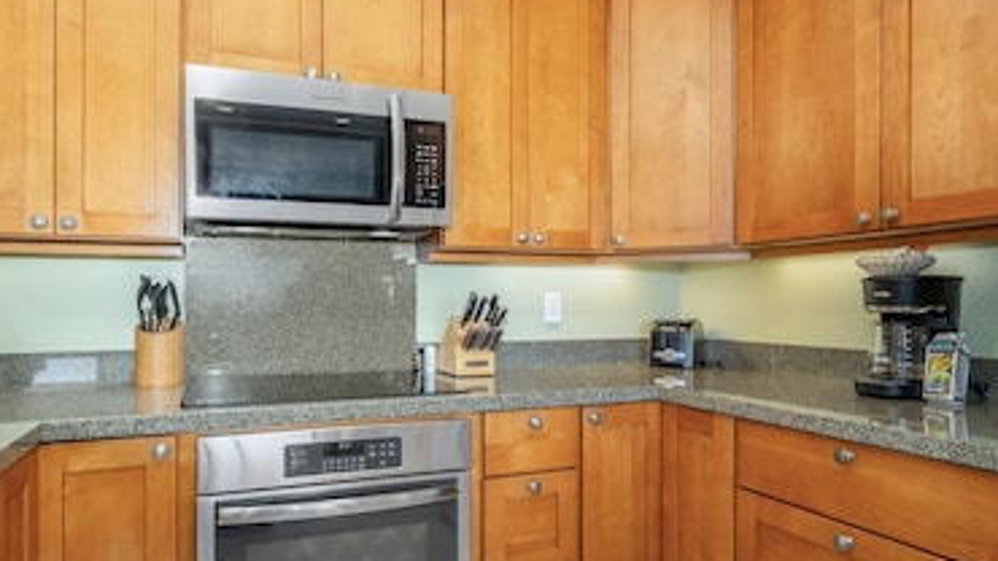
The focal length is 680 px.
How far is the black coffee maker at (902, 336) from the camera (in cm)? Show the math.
Opposite edges: (908, 273), (908, 399)
Real size ~ 32.7 cm
Size in pixels = 399 - 273 = 126 px
Distance = focal length * real size / size in pixels = 680 * 32.7 / 126 = 176.5 cm
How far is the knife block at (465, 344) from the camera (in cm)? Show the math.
Opposite edges: (456, 317), (456, 378)
Real size ~ 19.6 cm
Size in pixels = 378 - 317 = 61 px
Distance = focal length * real size / size in pixels = 680 * 19.6 / 61 = 218.5 cm
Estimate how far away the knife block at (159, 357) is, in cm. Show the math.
Opposite edges: (159, 329), (159, 390)
Real size ~ 17.5 cm
Size in pixels = 390 - 329 = 61 px
Distance = focal length * real size / size in pixels = 680 * 17.5 / 61 = 195.1 cm
